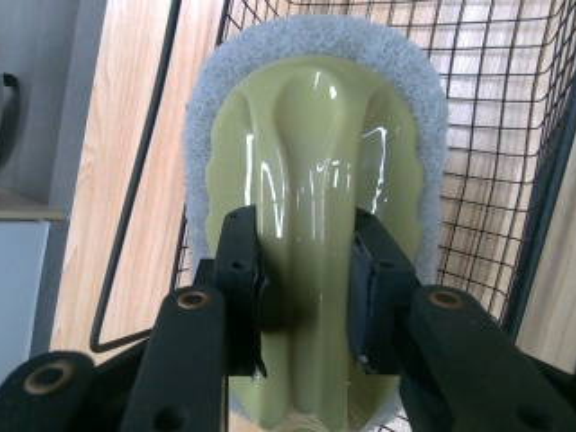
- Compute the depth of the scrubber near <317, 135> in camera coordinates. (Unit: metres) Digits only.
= 0.086
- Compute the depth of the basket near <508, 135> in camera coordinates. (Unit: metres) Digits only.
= 0.201
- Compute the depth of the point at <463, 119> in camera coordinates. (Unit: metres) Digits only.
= 0.211
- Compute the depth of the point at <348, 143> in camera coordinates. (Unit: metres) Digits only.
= 0.086
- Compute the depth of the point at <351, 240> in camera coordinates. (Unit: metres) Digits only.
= 0.088
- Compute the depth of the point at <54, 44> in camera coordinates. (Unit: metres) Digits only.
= 1.419
